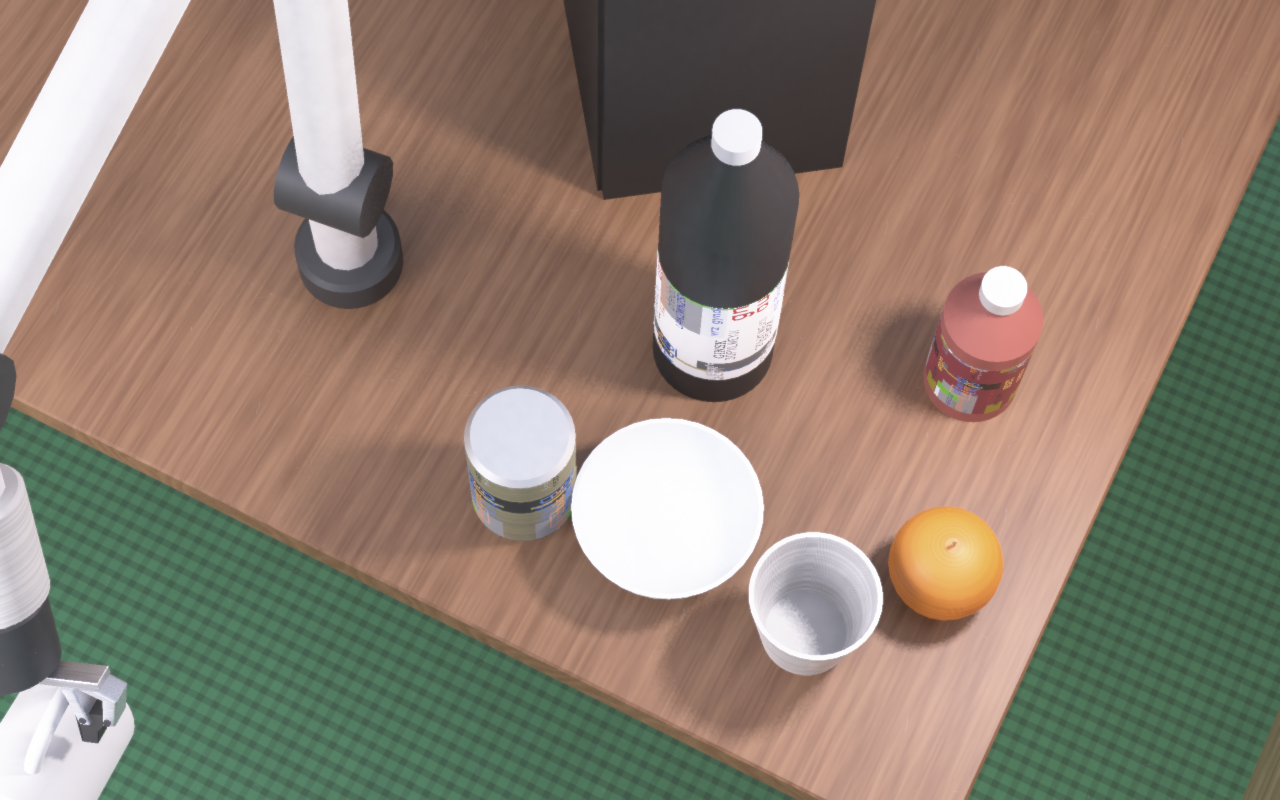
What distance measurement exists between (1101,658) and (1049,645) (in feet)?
0.17

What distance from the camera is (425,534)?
1602 mm

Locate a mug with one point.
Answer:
(55, 749)

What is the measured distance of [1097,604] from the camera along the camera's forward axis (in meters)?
2.25

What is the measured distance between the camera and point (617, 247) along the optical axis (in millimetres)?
1695

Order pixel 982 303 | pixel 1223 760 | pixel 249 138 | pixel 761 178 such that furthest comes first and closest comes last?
pixel 1223 760 > pixel 249 138 > pixel 982 303 > pixel 761 178

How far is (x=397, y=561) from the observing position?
159.4 cm

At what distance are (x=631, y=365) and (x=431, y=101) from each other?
0.27 meters

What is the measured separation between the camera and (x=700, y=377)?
161.0cm

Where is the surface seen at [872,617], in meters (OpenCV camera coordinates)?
(0.153, 0.144, 1.508)

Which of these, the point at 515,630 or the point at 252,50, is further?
the point at 252,50

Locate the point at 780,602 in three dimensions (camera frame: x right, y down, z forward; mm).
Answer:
(97, 140, 1583)

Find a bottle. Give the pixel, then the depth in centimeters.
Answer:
(982,345), 154.3 centimeters

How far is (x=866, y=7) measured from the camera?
1.52 meters

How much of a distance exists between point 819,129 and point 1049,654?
2.519ft

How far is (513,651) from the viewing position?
1.58 meters

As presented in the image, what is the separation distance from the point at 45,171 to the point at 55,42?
613 millimetres

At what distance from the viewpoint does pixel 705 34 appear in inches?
59.93

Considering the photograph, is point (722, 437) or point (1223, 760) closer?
point (722, 437)
